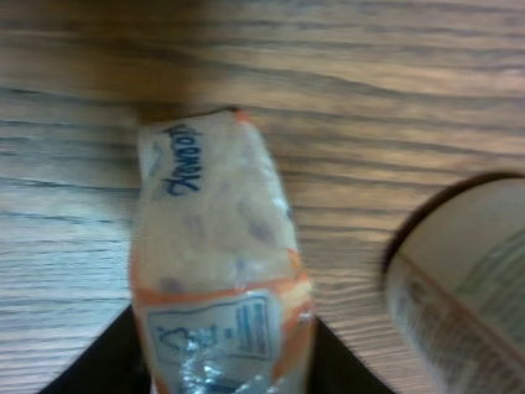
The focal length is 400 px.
Lining my fingers up with the round labelled container at (507, 285) takes a sideways move of 6.7cm right.
